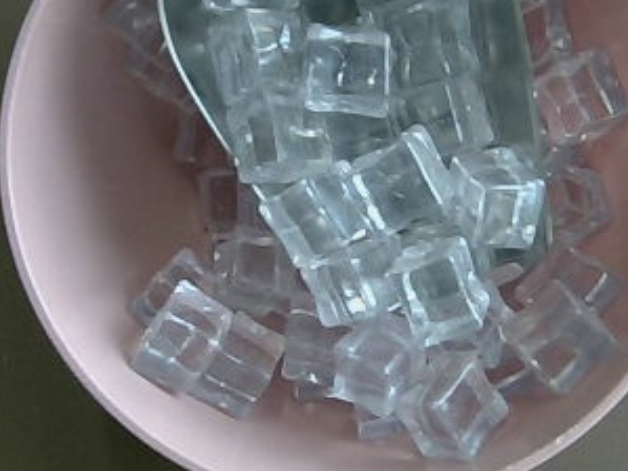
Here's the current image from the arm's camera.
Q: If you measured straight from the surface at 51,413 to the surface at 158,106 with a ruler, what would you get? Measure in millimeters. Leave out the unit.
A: 125
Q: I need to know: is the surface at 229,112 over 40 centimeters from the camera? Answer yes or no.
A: No.
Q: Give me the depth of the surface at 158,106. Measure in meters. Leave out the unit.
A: 0.34
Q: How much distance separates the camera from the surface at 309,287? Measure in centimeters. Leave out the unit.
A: 29
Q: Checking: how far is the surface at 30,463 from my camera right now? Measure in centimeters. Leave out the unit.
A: 37
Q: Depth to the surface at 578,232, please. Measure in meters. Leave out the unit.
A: 0.32
